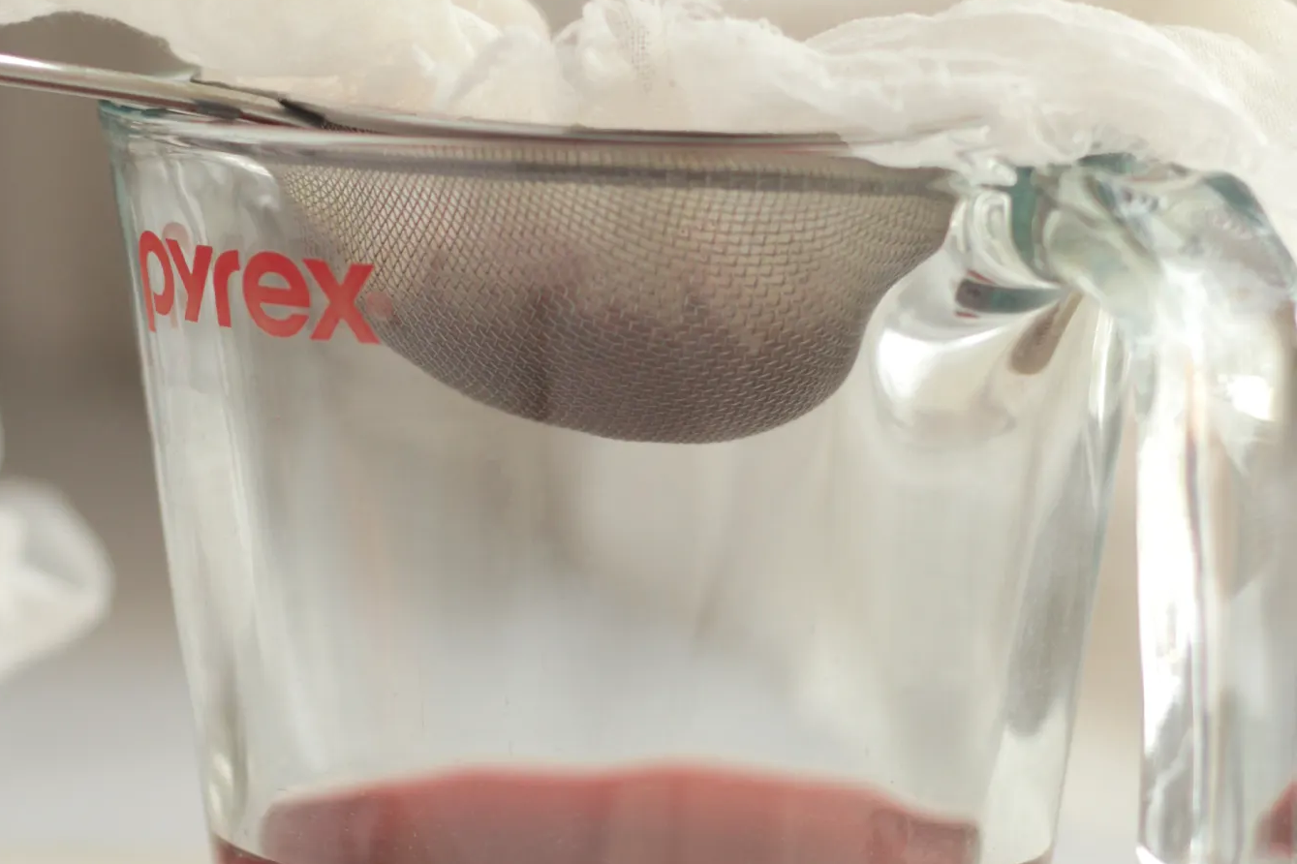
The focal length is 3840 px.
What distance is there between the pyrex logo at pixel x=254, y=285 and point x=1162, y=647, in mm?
100mm
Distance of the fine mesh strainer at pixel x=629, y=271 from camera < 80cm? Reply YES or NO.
YES
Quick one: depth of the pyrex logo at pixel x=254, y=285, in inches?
15.6in
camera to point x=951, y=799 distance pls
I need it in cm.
40.6cm
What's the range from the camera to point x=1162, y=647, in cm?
36.5cm
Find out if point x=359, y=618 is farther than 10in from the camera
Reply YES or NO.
YES
